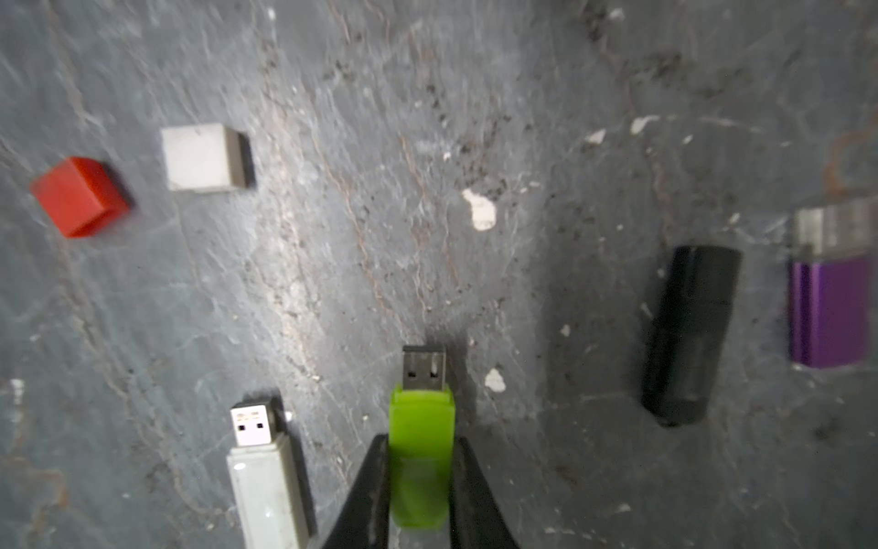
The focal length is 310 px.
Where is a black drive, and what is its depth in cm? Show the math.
Position in the image: (683, 332)
Endpoints: (664, 425), (709, 245)
Size in the image = √((709 − 664)² + (425 − 245)²) = 186 px
True size ≈ 5.4 cm
Distance from the camera = focal length × true size / size in the image = 310 × 5.4 / 186 = 9.0 cm
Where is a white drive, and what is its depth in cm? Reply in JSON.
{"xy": [259, 455], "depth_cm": 10.2}
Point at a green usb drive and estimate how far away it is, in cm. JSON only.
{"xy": [420, 428], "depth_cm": 8.7}
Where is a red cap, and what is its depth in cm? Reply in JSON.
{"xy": [78, 194], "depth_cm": 8.8}
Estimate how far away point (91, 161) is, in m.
0.090
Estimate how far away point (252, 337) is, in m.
0.102
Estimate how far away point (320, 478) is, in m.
0.110
